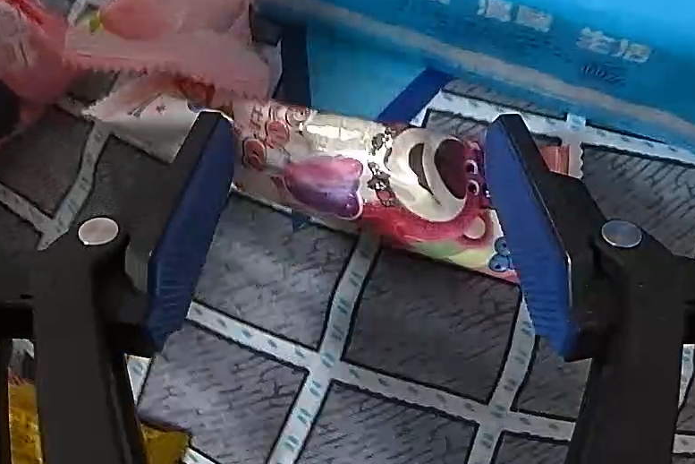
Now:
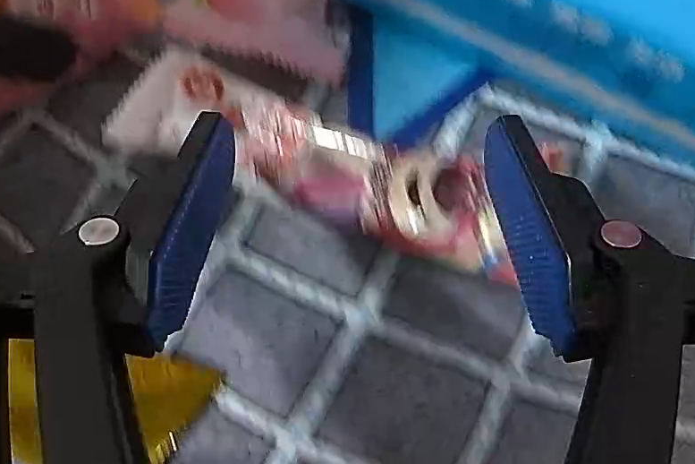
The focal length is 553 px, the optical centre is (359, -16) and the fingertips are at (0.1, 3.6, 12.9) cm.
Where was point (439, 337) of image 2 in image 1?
[412, 380]
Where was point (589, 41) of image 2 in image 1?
[528, 33]
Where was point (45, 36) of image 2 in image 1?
out of view
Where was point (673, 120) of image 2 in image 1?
[651, 106]
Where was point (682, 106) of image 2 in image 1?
[658, 90]
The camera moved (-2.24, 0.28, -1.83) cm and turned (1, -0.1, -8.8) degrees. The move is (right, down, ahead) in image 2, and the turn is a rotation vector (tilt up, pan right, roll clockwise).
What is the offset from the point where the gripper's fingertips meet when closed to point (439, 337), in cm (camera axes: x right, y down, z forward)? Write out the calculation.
In image 1: (412, 380)
Lens distortion: too large to triangulate
Depth ≈ 11.8 cm
Right of the camera ≈ 2.0 cm
Down from the camera ≈ 8.9 cm
From the fingertips = (right, down, depth) - fingertips = (2.0, 8.9, 11.8) - (0.1, 3.6, 12.9) = (1.9, 5.3, -1.1) cm
Is that point where the fingertips would close? no
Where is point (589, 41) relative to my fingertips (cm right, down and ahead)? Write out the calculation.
In image 1: (528, 33)
Lens distortion: too large to triangulate
Depth ≈ 12.2 cm
Right of the camera ≈ 5.4 cm
Down from the camera ≈ 1.4 cm
From the fingertips = (right, down, depth) - fingertips = (5.4, 1.4, 12.2) - (0.1, 3.6, 12.9) = (5.3, -2.2, -0.7) cm
Is that point where the fingertips would close? no
